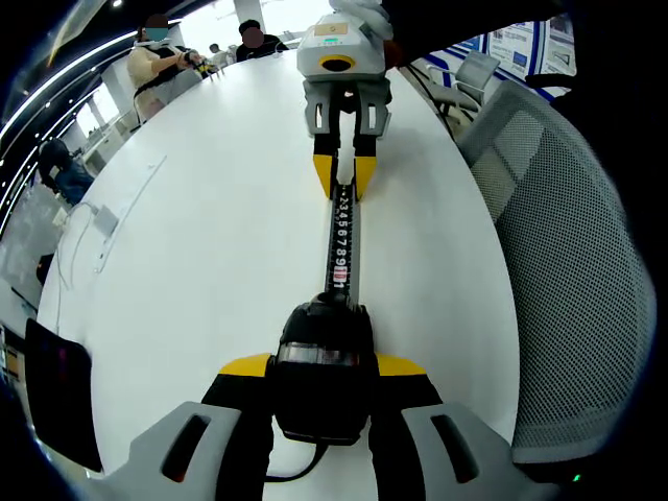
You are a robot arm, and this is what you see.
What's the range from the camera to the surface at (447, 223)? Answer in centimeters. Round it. Looks like 21 cm.
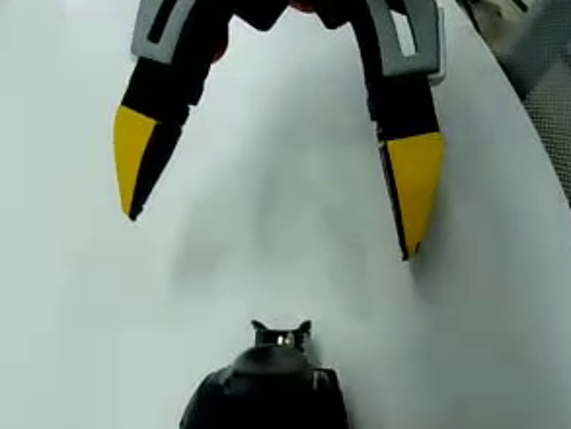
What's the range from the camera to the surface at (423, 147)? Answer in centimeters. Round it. Looks like 15 cm.
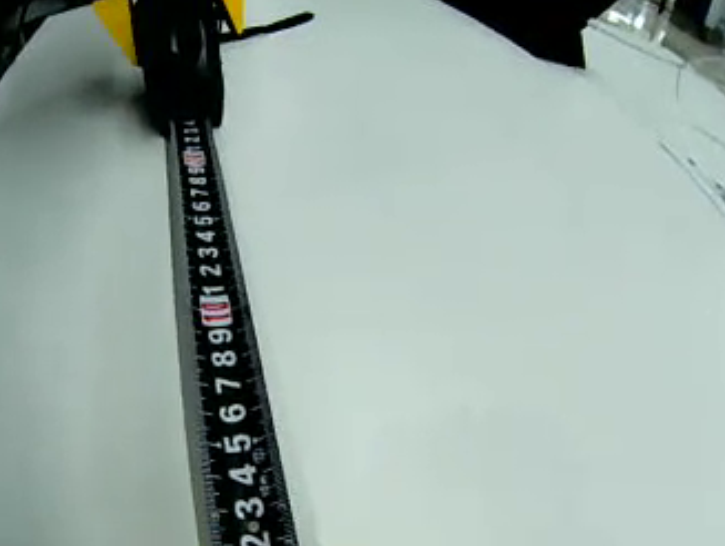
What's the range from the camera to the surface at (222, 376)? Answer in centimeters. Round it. Looks like 14 cm.
